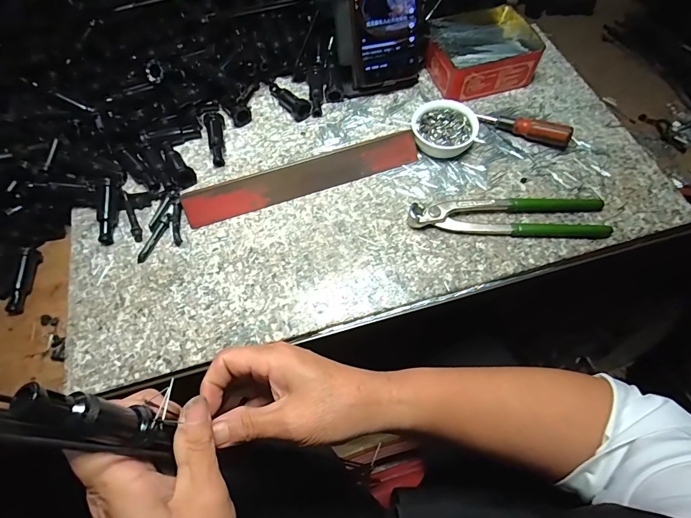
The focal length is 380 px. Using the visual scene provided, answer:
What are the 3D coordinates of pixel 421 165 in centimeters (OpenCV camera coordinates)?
(8.7, -10.8, 43.9)

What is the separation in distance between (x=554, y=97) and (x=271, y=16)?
0.372 m

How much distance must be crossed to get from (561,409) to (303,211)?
0.291 m

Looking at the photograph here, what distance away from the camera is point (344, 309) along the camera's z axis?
14.15 inches

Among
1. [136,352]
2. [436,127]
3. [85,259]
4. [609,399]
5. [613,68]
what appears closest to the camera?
[609,399]

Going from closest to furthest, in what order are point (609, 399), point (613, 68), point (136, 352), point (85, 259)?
point (609, 399), point (136, 352), point (85, 259), point (613, 68)

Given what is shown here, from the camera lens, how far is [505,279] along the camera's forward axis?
14.71 inches

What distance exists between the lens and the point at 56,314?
1.286ft

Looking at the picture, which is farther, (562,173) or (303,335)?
(562,173)

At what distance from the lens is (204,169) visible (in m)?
0.445

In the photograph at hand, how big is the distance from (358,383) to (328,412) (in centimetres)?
2.7

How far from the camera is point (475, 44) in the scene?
19.75 inches

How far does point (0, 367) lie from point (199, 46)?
1.353ft

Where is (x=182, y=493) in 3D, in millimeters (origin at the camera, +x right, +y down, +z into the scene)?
(-84, 120, 196)

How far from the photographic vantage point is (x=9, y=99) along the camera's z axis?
433mm

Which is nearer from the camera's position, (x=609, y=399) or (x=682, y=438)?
(x=682, y=438)

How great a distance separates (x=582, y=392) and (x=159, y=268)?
389mm

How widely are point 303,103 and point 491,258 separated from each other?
28.6cm

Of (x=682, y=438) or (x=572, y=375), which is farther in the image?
(x=572, y=375)

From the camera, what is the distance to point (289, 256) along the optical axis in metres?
0.388

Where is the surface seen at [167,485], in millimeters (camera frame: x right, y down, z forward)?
(-93, 118, 198)

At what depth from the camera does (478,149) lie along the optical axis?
1.469ft

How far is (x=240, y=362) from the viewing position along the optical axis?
0.255 meters
